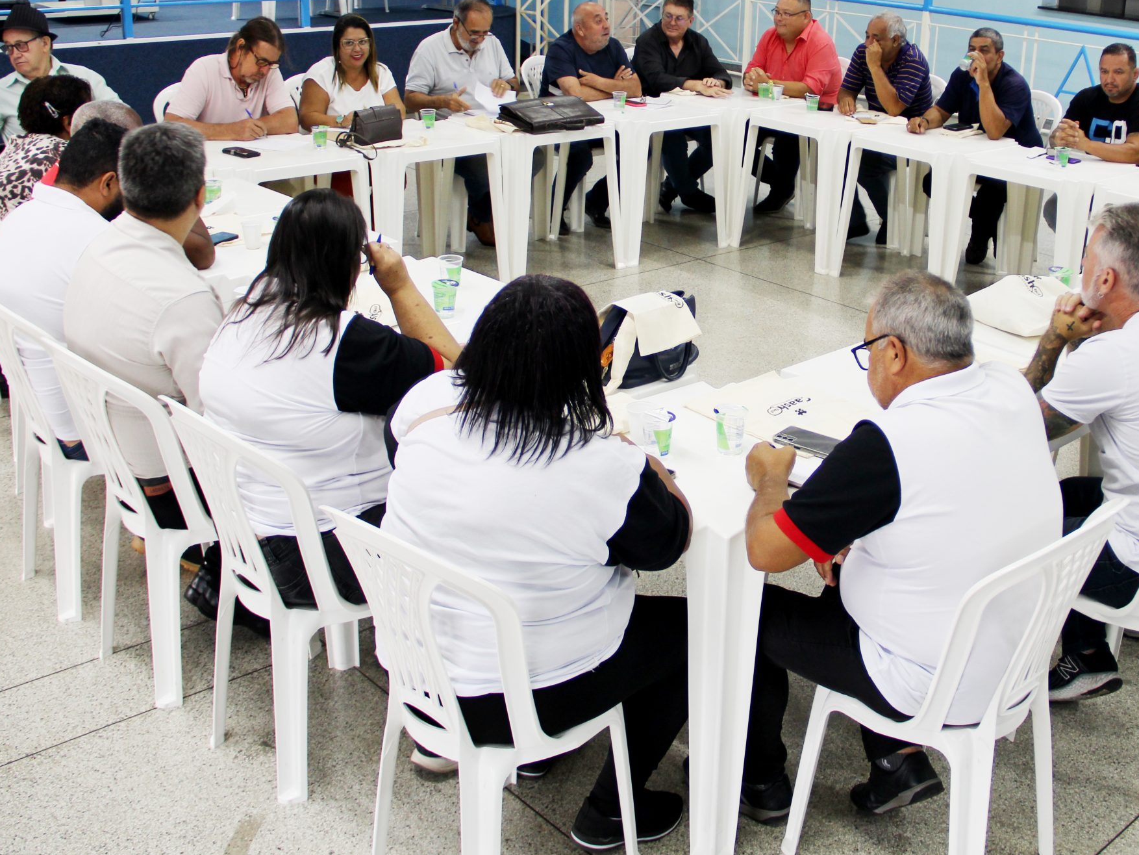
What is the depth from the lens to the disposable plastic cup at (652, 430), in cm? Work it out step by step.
Edge pixels: (657, 407), (657, 456)
True span across the view ≈ 9.7 cm
Span in pixels = 456 - 407 = 49 px
Focal length ≈ 1220 px
Depth = focal length × true span / span in pixels = 1220 × 9.7 / 49 = 241.5 cm
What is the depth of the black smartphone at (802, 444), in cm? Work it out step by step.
Edge pixels: (776, 433), (832, 451)
True span across the view ≈ 11.7 cm
Span in pixels = √((832 - 776)² + (451 - 433)²) = 59 px
Depth = focal length × true span / span in pixels = 1220 × 11.7 / 59 = 241.9 cm
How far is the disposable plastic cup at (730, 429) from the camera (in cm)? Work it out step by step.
Edge pixels: (730, 403), (730, 455)
True span across the view ≈ 10.1 cm
Span in pixels = 455 - 403 = 52 px
Depth = focal length × true span / span in pixels = 1220 × 10.1 / 52 = 237.0 cm
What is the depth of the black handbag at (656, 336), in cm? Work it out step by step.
Edge pixels: (649, 292), (649, 382)
True span across the view ≈ 20.1 cm
Span in pixels = 382 - 292 = 90 px
Depth = focal length × true span / span in pixels = 1220 × 20.1 / 90 = 272.5 cm
